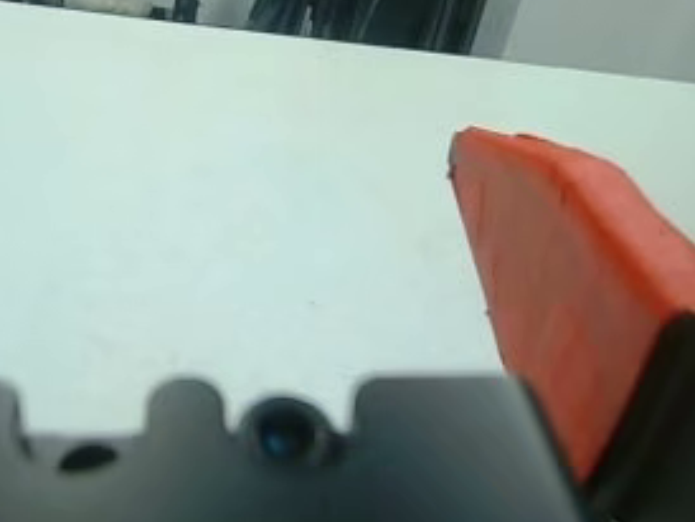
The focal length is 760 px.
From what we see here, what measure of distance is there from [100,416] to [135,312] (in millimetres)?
56

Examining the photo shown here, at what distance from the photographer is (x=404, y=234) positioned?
0.370m

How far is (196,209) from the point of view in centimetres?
34.0

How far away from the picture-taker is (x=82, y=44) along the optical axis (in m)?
0.586

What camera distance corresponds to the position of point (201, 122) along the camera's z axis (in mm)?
460

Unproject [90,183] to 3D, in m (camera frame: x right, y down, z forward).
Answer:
(-0.118, -0.035, 0.337)

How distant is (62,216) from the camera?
0.986 ft

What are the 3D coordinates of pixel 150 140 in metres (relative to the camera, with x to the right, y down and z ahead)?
(-0.108, -0.067, 0.412)

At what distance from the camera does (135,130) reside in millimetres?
421

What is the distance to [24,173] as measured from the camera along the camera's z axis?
1.077ft

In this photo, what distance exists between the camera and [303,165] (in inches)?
16.96

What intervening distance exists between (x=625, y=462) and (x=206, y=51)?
2.040 ft

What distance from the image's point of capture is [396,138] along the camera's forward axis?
0.528 meters

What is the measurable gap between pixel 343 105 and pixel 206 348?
36.9 centimetres

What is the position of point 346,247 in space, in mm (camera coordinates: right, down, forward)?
(-1, -6, 341)
